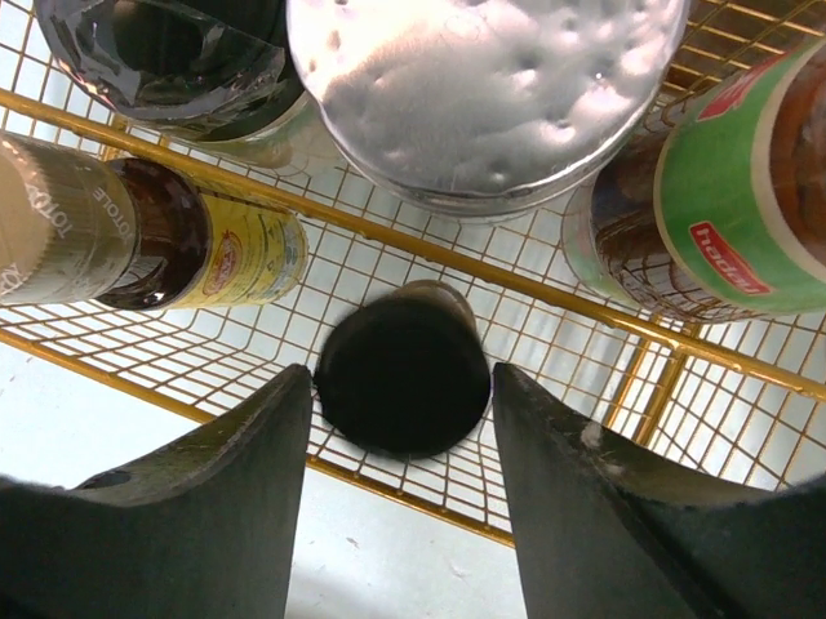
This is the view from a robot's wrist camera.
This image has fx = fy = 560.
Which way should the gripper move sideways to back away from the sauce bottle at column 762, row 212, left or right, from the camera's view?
left
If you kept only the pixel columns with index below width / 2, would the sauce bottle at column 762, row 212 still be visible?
no
